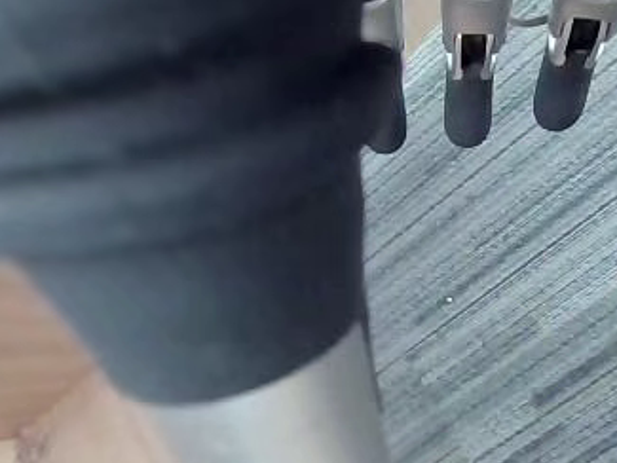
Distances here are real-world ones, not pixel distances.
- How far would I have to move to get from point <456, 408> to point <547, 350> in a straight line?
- ~11.7 cm
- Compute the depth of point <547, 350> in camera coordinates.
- ~55.4 cm
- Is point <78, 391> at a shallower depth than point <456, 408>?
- no
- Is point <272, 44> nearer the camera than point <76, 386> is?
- yes
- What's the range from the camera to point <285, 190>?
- ~5.1 cm
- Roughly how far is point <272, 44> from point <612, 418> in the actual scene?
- ~58.8 cm
